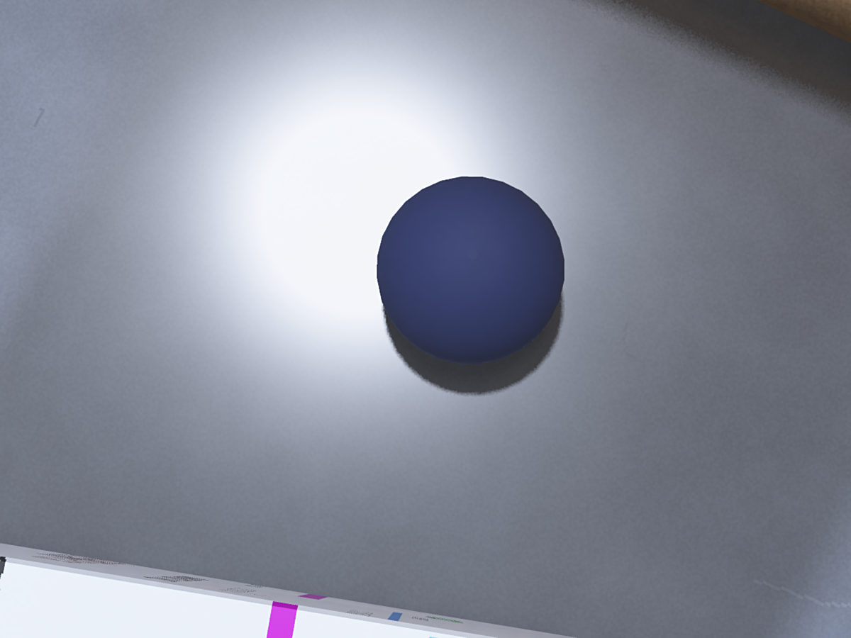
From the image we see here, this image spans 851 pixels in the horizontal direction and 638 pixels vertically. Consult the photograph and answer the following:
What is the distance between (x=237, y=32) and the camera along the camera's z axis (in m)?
0.418

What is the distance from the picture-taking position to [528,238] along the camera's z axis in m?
0.375

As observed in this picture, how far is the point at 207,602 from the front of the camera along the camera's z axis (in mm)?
305

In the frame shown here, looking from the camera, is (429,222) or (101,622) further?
(429,222)

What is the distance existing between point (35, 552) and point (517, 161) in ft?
0.446

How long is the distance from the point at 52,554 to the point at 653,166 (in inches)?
6.15

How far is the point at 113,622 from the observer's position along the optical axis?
304mm

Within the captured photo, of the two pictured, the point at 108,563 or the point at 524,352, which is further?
the point at 524,352

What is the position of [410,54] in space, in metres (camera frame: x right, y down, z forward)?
(-0.003, -0.060, 0.417)

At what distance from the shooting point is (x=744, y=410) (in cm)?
40.6

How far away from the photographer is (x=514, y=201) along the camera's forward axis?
0.379m

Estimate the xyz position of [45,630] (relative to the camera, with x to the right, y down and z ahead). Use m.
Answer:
(-0.063, 0.051, 0.304)

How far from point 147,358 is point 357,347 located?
46 mm

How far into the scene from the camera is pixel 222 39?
417 mm

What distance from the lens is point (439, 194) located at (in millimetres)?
379

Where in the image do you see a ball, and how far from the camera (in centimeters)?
[470, 270], 37.0 centimeters

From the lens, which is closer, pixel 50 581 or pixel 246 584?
pixel 50 581
